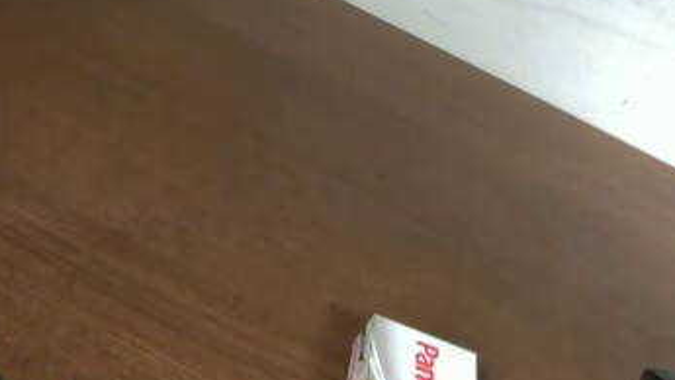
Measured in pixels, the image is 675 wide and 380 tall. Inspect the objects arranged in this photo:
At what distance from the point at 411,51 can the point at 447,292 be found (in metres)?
0.287

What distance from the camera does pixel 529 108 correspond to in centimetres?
57.5

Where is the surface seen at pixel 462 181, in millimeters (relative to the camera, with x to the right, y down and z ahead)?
(87, -6, 445)

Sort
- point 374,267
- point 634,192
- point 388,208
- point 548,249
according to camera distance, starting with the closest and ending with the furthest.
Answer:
1. point 374,267
2. point 388,208
3. point 548,249
4. point 634,192

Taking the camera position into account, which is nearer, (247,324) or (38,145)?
(247,324)

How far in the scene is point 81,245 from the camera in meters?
0.286

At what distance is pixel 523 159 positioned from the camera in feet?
1.642

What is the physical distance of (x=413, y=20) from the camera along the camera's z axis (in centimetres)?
60.0

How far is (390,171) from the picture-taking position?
42.1cm

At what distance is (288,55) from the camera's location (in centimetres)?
48.9

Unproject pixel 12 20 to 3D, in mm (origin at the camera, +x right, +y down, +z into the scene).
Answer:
(-204, -106, 393)

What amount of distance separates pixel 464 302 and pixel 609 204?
0.685ft

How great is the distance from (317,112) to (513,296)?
0.179m

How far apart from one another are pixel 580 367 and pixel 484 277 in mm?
70

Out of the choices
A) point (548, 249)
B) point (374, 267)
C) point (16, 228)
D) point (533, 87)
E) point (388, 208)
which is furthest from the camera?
point (533, 87)

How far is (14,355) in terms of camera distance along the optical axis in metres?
0.237

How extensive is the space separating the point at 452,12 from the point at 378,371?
1.352 ft

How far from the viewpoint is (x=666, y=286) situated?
440 millimetres

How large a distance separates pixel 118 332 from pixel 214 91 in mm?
198

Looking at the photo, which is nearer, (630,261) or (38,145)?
(38,145)

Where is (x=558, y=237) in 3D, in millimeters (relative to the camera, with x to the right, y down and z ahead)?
(150, 33, 435)

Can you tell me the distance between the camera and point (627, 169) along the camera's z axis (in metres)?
0.557

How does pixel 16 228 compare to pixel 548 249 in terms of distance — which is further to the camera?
pixel 548 249
